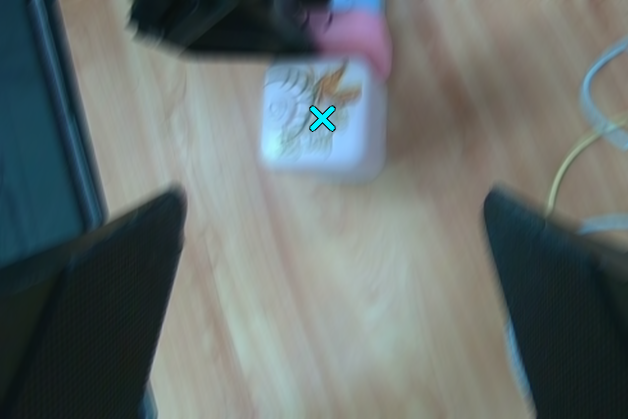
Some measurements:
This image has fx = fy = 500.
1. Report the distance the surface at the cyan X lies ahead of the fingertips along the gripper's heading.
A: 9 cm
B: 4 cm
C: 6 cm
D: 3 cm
A
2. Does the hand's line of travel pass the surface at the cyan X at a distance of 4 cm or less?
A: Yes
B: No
B
